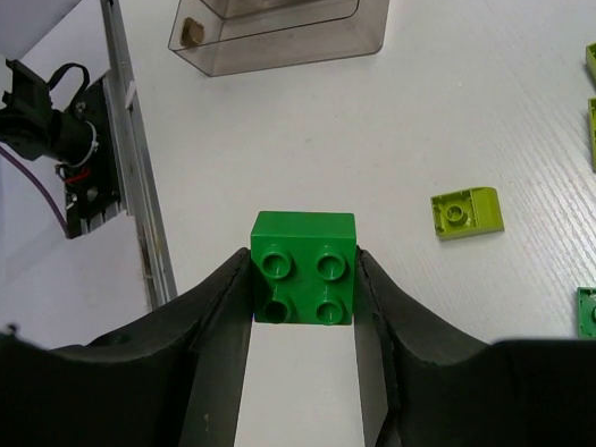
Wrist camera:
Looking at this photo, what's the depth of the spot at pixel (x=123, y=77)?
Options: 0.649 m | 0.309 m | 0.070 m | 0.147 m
0.649 m
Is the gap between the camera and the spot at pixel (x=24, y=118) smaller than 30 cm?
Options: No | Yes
No
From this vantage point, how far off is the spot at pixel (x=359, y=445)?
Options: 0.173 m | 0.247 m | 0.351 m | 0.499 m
0.351 m
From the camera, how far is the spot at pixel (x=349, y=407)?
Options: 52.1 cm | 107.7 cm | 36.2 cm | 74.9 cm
36.2 cm
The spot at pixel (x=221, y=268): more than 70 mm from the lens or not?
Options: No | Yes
Yes
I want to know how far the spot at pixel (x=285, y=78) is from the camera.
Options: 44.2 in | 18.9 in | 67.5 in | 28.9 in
18.9 in
